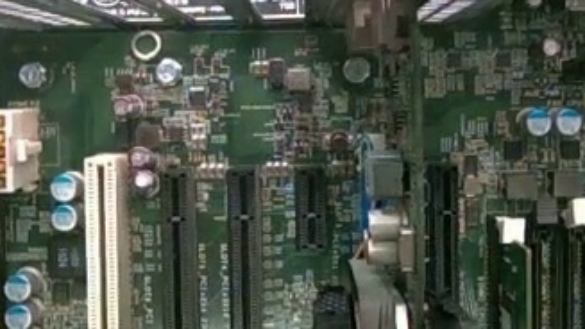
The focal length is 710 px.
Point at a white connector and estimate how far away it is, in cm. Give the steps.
Location: (104, 170)
Endpoints: (86, 278), (129, 277)
Apparent size = sqrt((129 - 86)^2 + (278 - 277)^2) = 43 px
Physical size ≈ 1.2 cm
Distance = focal length * physical size / apparent size = 710 * 1.2 / 43 = 19.8 cm
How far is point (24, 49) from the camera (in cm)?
21.5
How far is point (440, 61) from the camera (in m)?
0.223
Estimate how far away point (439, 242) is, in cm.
21.8
